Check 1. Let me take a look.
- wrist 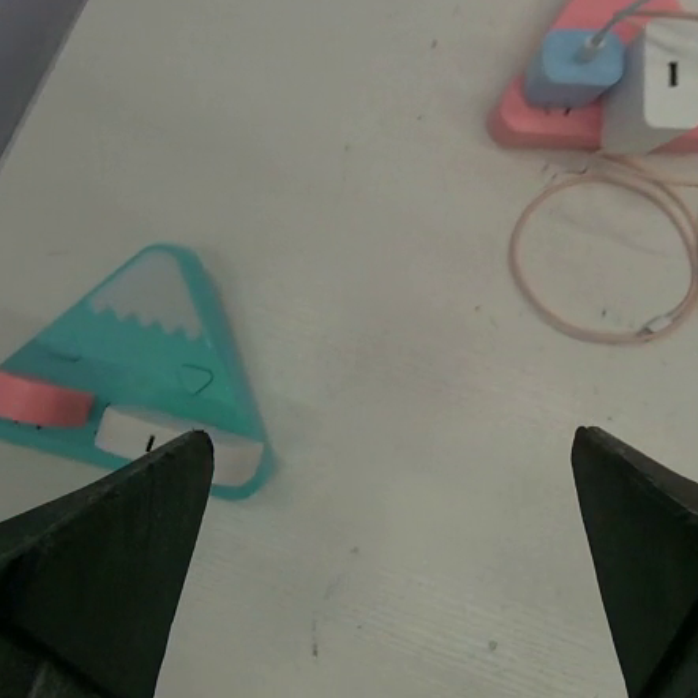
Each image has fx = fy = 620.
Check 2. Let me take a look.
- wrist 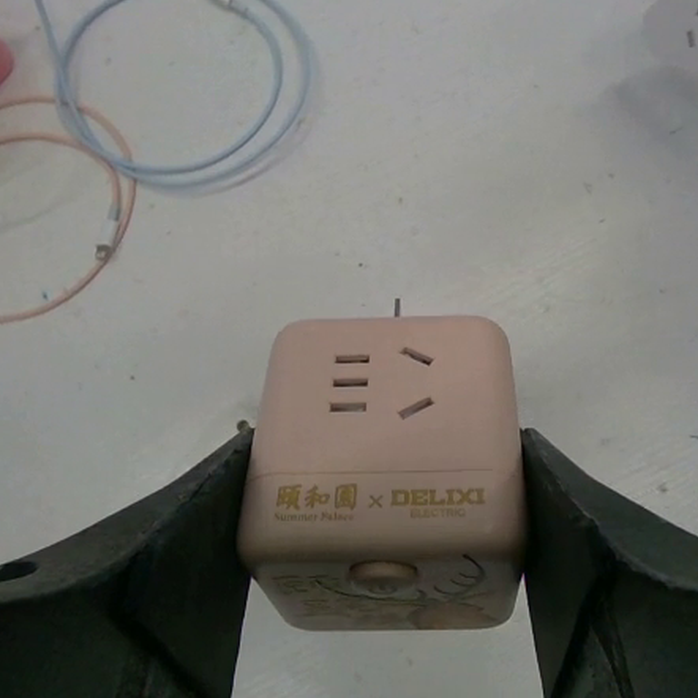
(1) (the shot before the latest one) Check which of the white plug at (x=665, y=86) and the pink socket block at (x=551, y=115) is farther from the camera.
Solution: the pink socket block
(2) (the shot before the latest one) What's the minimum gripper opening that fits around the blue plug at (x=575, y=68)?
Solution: 4.8 centimetres
